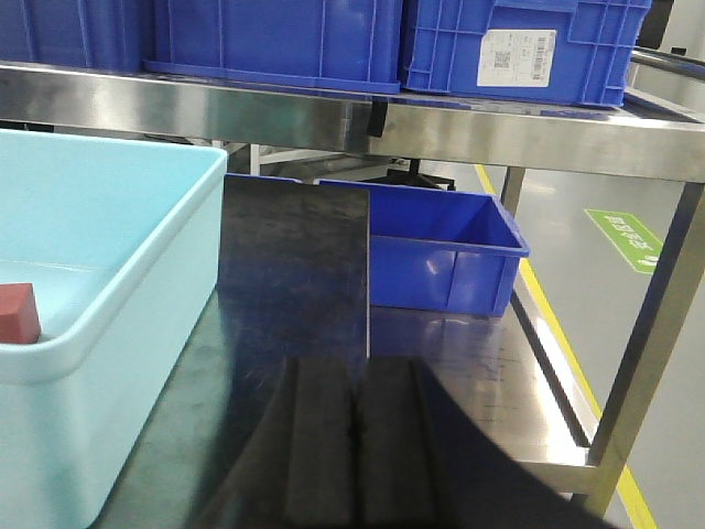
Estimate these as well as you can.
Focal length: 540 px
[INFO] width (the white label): 9.5cm.
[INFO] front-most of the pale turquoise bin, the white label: The pale turquoise bin.
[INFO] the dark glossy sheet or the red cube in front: The red cube.
